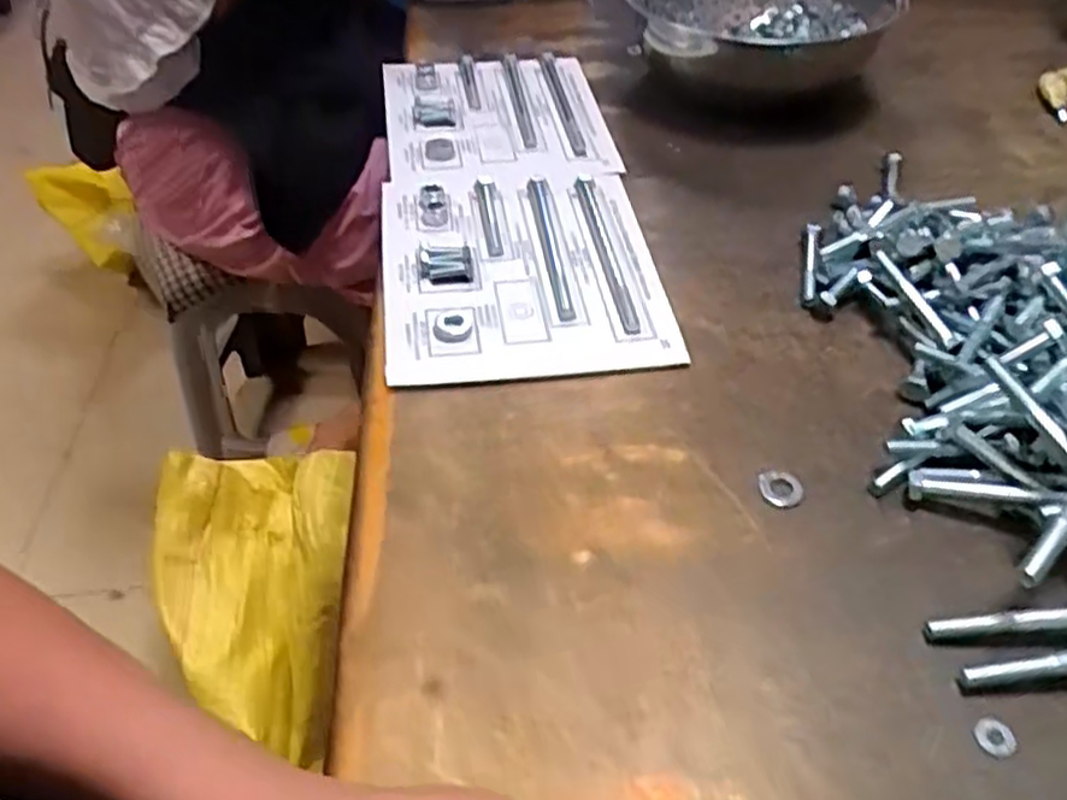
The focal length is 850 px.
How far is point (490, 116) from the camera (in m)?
0.744
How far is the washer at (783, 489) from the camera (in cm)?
46.1
